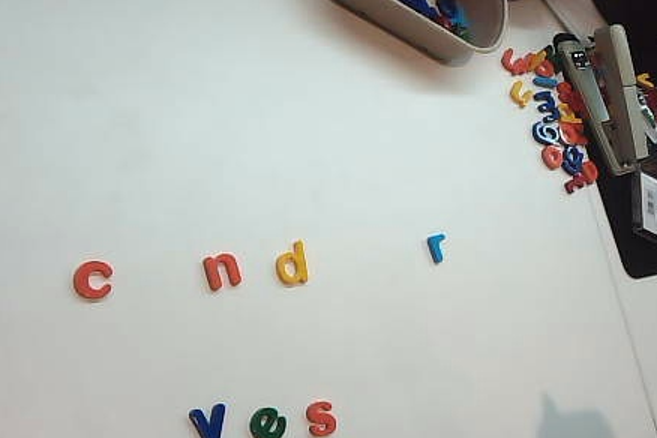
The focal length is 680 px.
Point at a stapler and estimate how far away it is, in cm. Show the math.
Position in the image: (617, 117)
Endpoints: (592, 48), (622, 172)
Span in the image = sqrt((622 - 592)^2 + (172 - 48)^2) = 128 px
Real span: about 14.1 cm
Depth = focal length * real span / span in the image = 680 * 14.1 / 128 = 74.9 cm
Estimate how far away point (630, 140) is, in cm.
72.6
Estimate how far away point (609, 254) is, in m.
0.71
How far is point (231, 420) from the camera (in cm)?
45.3
